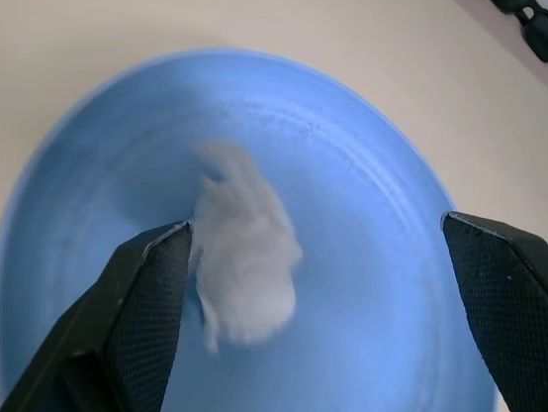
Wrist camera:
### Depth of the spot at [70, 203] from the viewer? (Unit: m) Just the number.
0.128

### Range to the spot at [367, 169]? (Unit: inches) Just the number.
8.3

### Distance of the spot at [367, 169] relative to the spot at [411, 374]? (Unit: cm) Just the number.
10.3

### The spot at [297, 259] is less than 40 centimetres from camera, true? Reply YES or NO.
YES

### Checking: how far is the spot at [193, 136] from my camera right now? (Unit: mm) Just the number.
165

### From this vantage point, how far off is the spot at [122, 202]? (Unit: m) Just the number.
0.142

